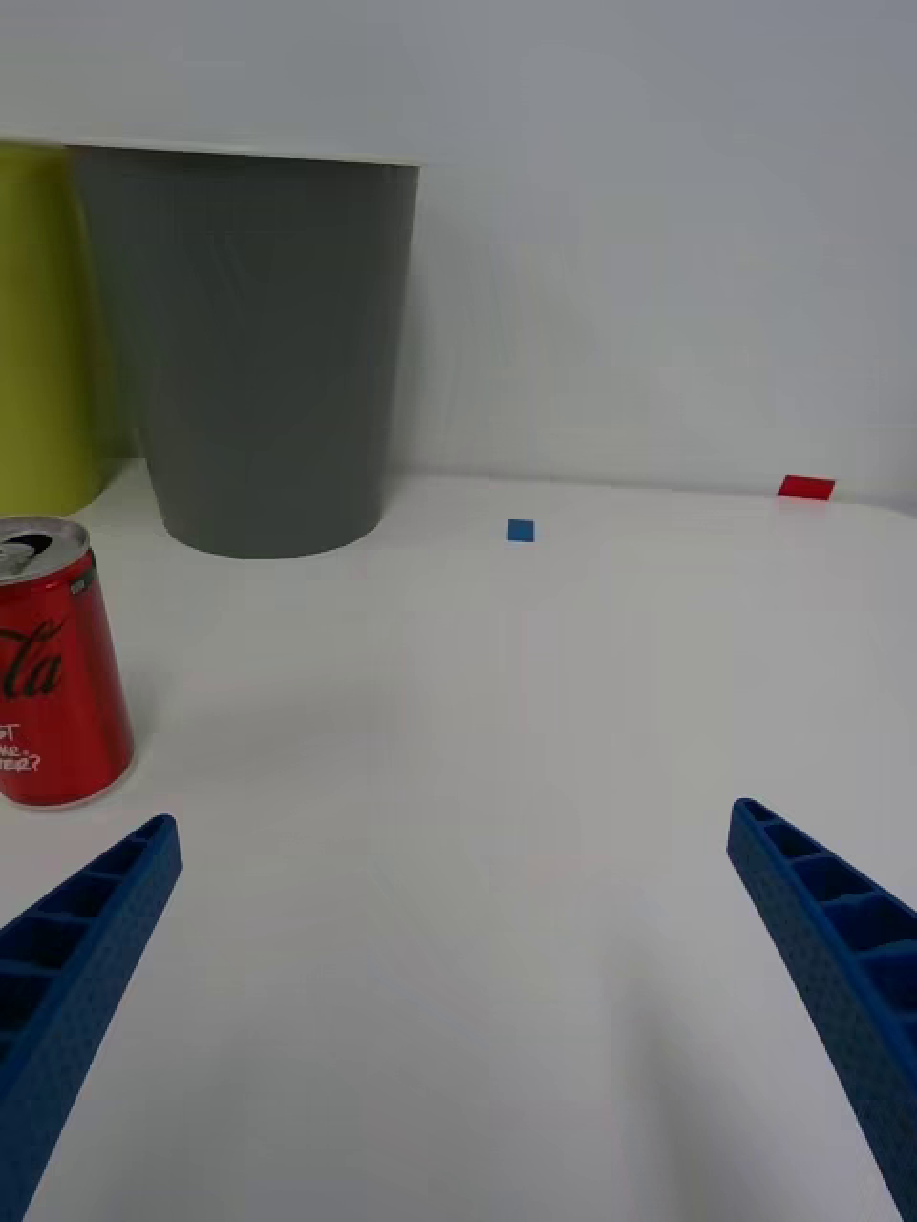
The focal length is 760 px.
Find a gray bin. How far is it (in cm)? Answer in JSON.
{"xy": [256, 346], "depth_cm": 41.5}
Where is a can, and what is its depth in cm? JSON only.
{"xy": [62, 701], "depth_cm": 26.8}
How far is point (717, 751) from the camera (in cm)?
34.7
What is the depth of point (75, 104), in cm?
50.7
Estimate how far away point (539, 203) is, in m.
0.530
